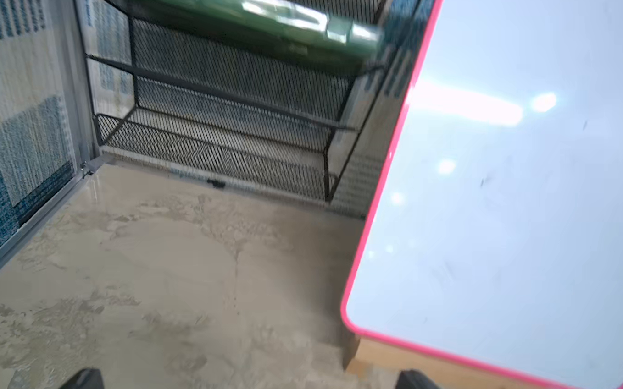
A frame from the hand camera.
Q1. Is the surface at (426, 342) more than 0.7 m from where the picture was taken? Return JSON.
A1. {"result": false}

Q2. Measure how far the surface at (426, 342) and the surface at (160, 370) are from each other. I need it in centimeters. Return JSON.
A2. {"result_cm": 24.7}

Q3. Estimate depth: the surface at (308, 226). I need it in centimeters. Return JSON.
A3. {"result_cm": 50.0}

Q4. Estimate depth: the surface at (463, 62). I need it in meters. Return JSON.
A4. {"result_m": 0.252}

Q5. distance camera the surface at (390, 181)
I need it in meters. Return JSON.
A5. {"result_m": 0.263}

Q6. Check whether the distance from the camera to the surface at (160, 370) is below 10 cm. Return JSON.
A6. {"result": false}

